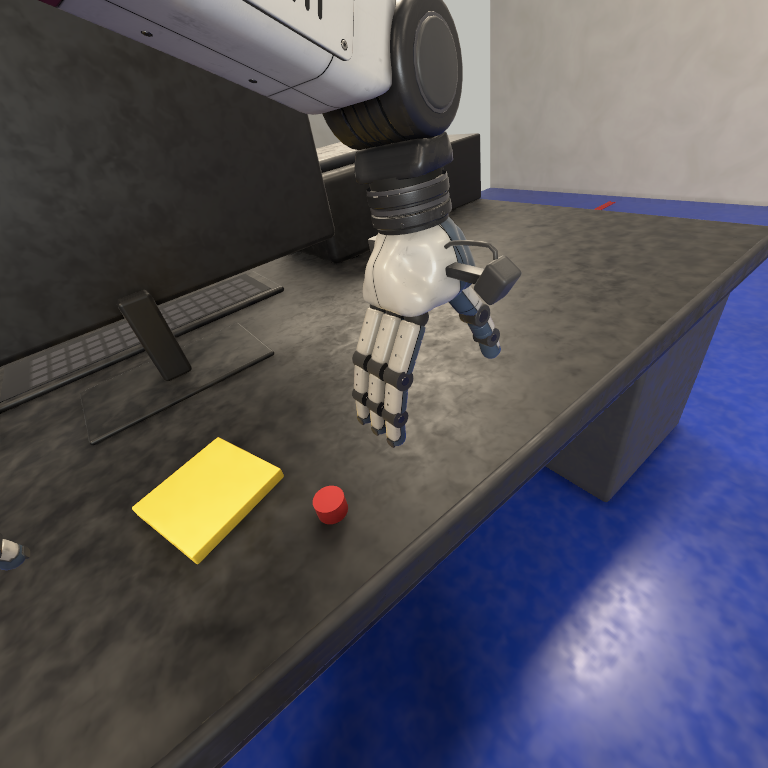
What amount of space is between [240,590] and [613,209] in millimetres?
4413

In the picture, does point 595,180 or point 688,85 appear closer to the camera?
point 688,85

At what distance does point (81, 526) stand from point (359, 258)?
3.845 ft

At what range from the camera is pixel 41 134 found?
27.27 inches

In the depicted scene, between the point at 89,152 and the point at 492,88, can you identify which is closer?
the point at 89,152

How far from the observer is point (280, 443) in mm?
746

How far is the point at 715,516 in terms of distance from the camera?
1282 millimetres

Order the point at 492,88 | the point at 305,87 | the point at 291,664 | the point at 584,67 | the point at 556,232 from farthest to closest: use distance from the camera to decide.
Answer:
1. the point at 492,88
2. the point at 584,67
3. the point at 556,232
4. the point at 291,664
5. the point at 305,87

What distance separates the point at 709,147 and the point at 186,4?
4595 mm

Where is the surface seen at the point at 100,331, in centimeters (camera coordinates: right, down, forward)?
(-92.1, -17.1, 127.3)

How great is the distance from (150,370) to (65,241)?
358 mm

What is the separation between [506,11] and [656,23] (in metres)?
1.52

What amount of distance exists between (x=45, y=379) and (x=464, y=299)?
122.8cm

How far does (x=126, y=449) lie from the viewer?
31.83 inches

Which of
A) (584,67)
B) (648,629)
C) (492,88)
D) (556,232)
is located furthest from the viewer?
(492,88)

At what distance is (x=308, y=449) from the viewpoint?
72.1 centimetres

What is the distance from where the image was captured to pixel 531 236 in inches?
54.26

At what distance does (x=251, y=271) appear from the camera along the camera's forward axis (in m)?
1.51

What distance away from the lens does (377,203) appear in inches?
10.67

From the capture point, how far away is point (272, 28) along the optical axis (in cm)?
15.9

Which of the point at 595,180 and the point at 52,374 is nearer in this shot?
the point at 52,374

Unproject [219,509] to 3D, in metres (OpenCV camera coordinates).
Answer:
(-0.259, 0.197, 0.616)

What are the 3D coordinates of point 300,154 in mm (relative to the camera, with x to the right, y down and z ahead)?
(-207, -570, 973)
